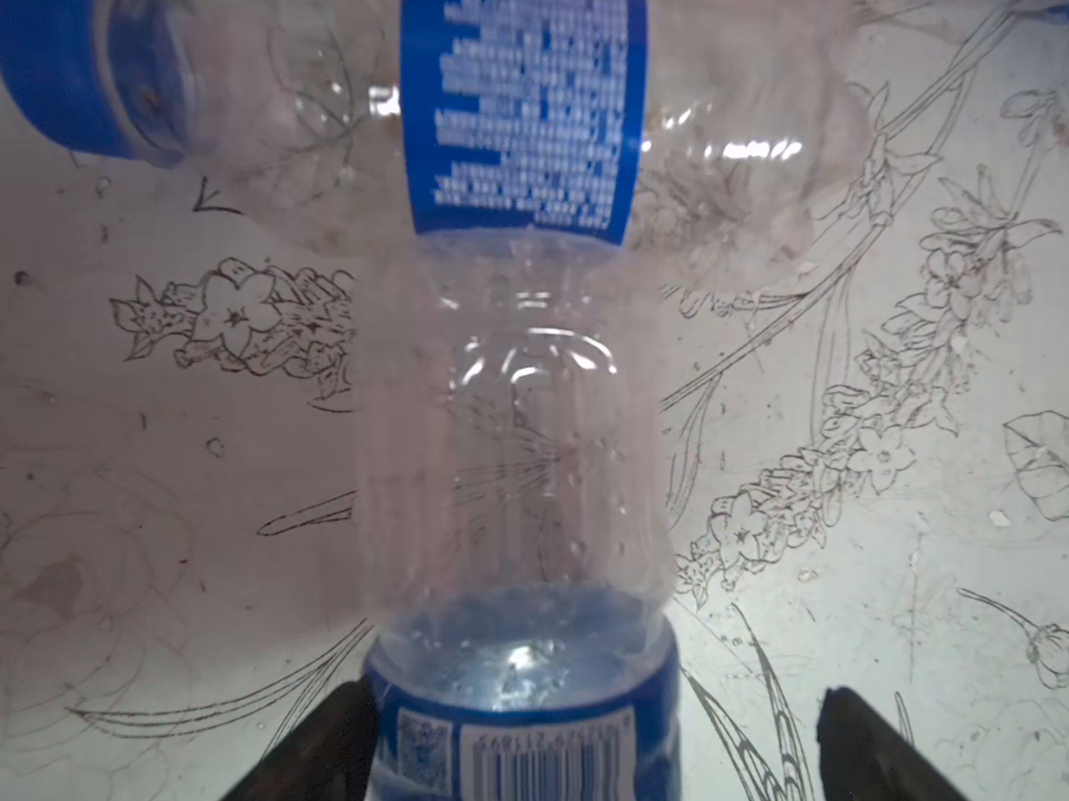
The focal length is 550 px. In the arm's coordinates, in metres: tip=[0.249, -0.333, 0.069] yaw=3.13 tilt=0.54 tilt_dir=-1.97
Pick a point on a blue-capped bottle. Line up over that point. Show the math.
Blue-capped bottle: at (511, 86)
Spot straight below the gripper: (600, 717)
Error right in the image ≈ -0.015 m
Error up in the image ≈ 0.100 m
Image right, in the arm's axes = (cos(yaw), sin(yaw)) = (cos(3.13), sin(3.13)) = (-1.000, 0.012)
Image up, in the arm's axes = (-sin(yaw), cos(yaw)) = (-0.012, -1.000)
Move = error right * image right + error up * image up = -0.015 * (-1.000, 0.012) + 0.100 * (-0.012, -1.000) = (0.014, -0.100) m
Target = tip + move = (0.249, -0.333) + (0.014, -0.100) = (0.263, -0.433) m
Length of the move = sqrt(0.014^2 + (-0.100)^2) = 0.101 m
Lined up already (within 0.02 m)? 0.101 >= 0.02, so no
